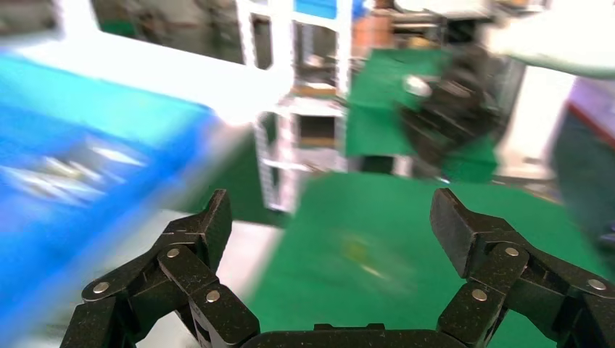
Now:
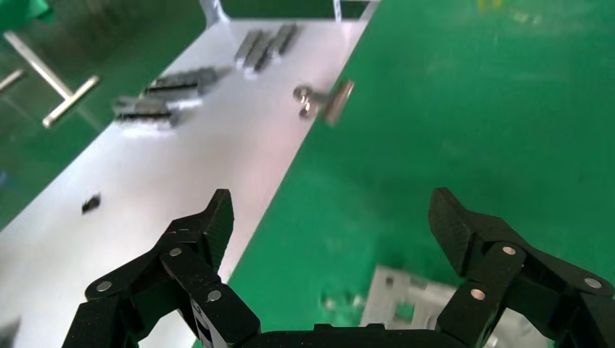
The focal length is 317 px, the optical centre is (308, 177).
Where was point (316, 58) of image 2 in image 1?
[241, 282]
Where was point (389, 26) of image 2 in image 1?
[293, 287]
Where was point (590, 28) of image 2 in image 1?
[423, 317]
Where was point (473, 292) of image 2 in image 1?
on the gripper
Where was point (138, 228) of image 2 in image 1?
out of view
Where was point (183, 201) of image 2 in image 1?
out of view
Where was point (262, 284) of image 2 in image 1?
out of view
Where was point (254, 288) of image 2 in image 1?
out of view
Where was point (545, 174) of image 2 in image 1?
out of view
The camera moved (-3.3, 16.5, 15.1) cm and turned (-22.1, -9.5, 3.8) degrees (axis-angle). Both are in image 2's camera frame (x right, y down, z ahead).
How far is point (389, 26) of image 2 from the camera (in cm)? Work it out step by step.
Same point in image 1: (293, 287)
Lens distortion: small
With the camera's turn undone = (293, 287) rotated by (22.1, 9.5, -3.8) degrees = (349, 160)
Shift in y = 160 - 26 = 134 px
Pixels from centre = 160 - 177 = -17 px
Depth = (focal length * move down - pixels from centre * move ahead) / shift = (317 * 16.5 - (-17) * 15.1) / 134 = (5230.5 - (-256.7)) / 134 = 5487.2 / 134 = 40.9 cm
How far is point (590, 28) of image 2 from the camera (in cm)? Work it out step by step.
Same point in image 1: (423, 317)
Lens distortion: small
With the camera's turn undone = (423, 317) rotated by (22.1, 9.5, -3.8) degrees = (479, 182)
Shift in y = 182 - 28 = 154 px
Pixels from centre = 182 - 177 = 5 px
Depth = (focal length * move down - pixels from centre * move ahead) / shift = (317 * 16.5 - 5 * 15.1) / 154 = (5230.5 - 75.5) / 154 = 5155 / 154 = 33.5 cm
